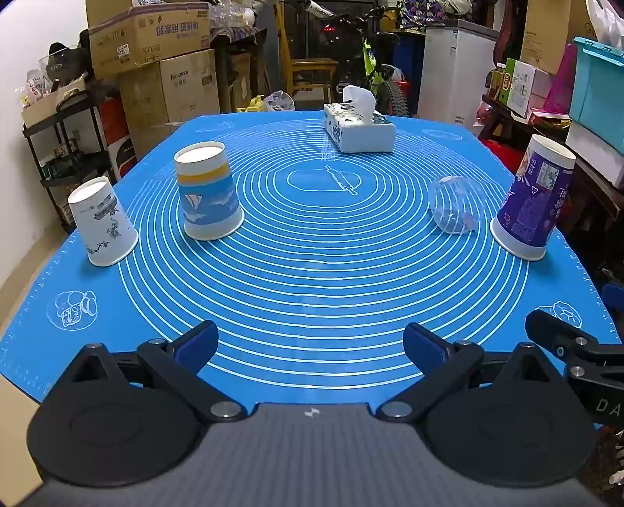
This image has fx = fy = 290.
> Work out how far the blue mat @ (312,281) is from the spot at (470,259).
~155 mm.
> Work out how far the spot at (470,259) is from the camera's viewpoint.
~254 mm.
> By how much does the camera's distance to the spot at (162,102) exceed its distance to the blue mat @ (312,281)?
~584 mm.
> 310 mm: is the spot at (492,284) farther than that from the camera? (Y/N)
N.
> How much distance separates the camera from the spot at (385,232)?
~283 mm.
